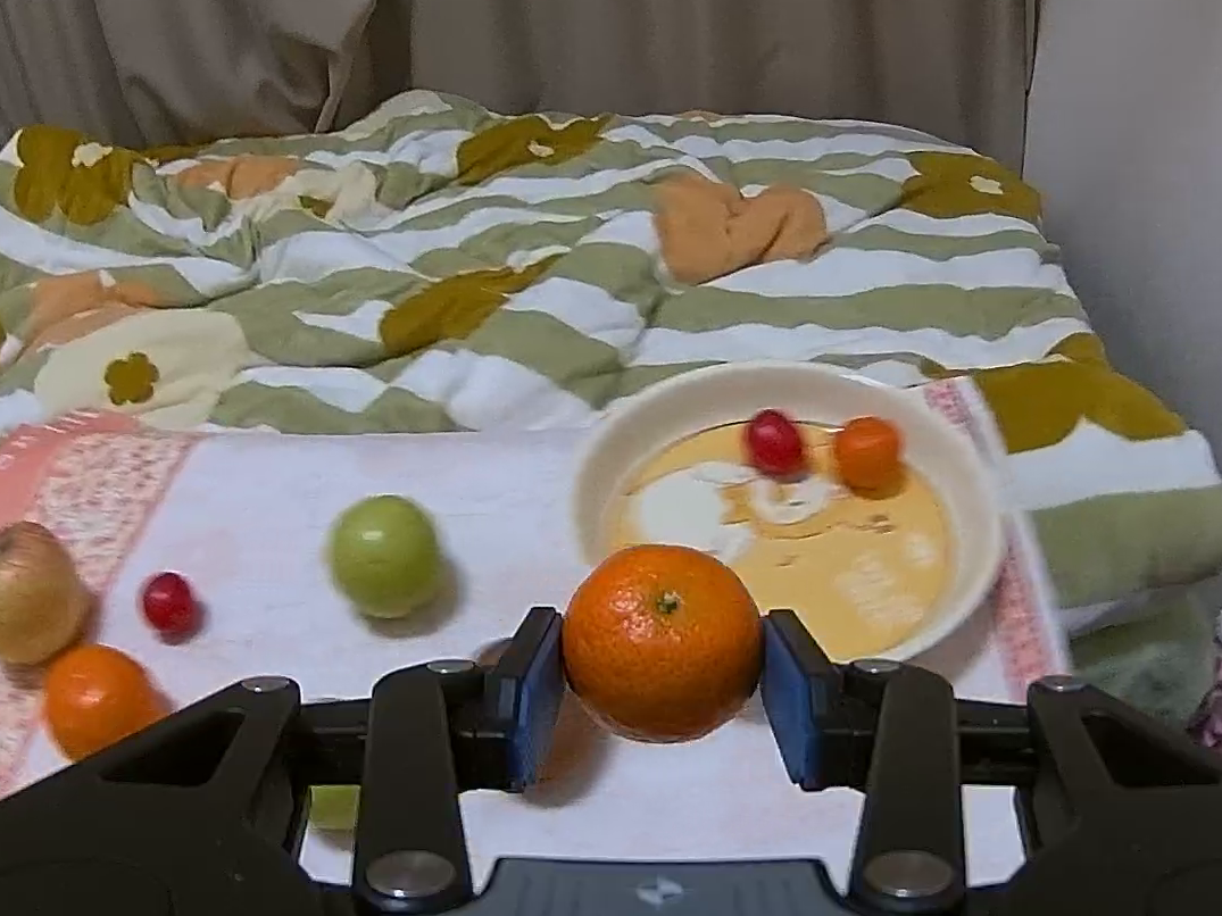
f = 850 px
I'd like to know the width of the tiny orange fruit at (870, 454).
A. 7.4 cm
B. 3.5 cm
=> B
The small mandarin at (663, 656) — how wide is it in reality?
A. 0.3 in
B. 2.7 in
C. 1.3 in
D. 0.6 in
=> C
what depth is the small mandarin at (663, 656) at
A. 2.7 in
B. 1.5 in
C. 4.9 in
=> C
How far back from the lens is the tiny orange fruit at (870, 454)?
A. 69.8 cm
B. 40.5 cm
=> B
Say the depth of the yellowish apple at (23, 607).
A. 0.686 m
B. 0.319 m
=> B
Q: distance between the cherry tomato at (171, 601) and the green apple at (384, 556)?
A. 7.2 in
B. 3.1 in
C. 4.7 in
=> C
